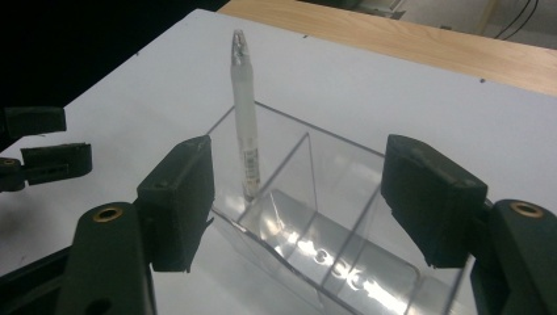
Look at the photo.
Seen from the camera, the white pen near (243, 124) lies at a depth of 15.3 centimetres.
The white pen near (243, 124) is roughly 1.2 centimetres across.
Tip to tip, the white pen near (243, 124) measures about 9.7 centimetres.
